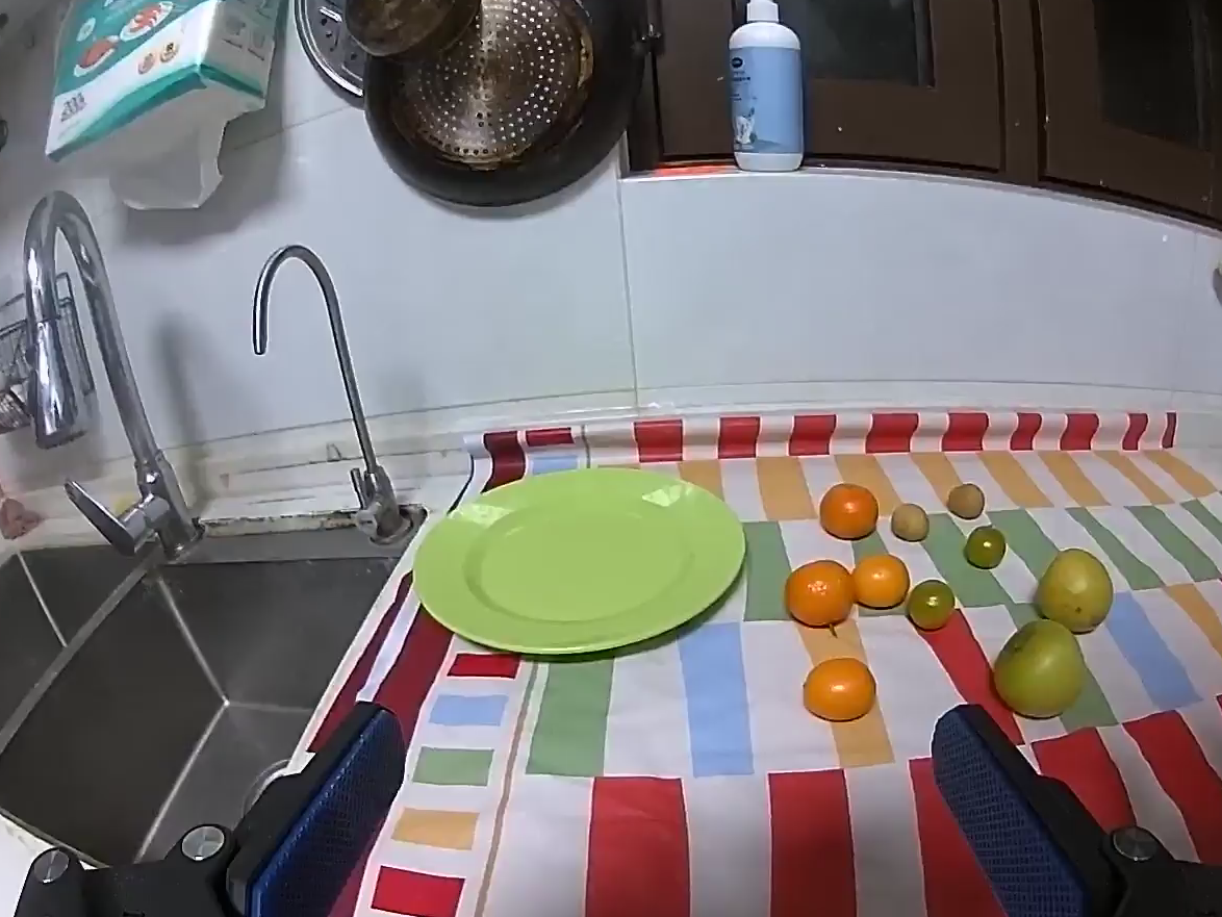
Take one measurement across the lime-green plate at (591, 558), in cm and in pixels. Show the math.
Physical size: about 21.5 cm
Edge pixels: (414, 581), (743, 541)
Size in pixels = sqrt((743 - 414)^2 + (581 - 541)^2) = 331 px
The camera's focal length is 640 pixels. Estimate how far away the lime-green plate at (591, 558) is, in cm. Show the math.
Depth = focal length * physical size / size in pixels = 640 * 21.5 / 331 = 41.6 cm
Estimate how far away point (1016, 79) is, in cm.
44.1
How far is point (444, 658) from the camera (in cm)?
35.6
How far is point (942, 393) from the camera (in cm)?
54.9
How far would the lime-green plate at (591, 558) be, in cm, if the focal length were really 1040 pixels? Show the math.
Depth = focal length * physical size / size in pixels = 1040 * 21.5 / 331 = 67.6 cm
